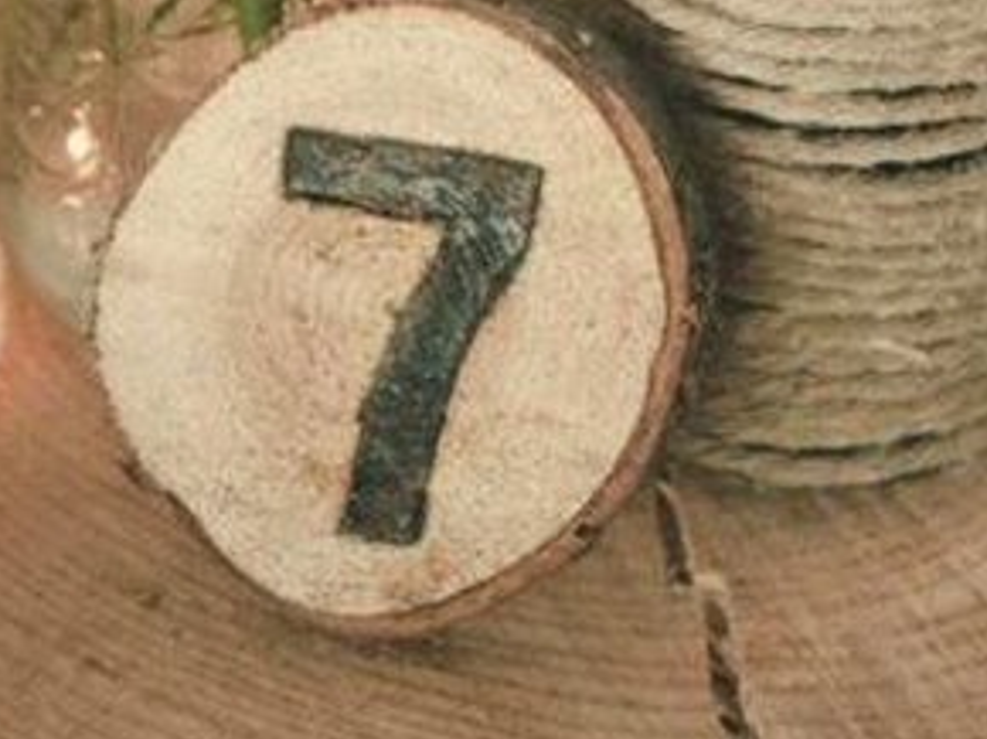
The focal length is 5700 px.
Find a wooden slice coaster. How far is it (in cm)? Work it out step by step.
Location: (403, 308)
Endpoints: (280, 601), (539, 1)
Span in pixels = sqrt((539 - 280)^2 + (601 - 1)^2) = 654 px
Actual span ≈ 10.4 cm
Depth = focal length * actual span / span in pixels = 5700 * 10.4 / 654 = 90.6 cm
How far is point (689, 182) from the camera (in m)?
0.908
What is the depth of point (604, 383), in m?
0.905
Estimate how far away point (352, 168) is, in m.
0.915
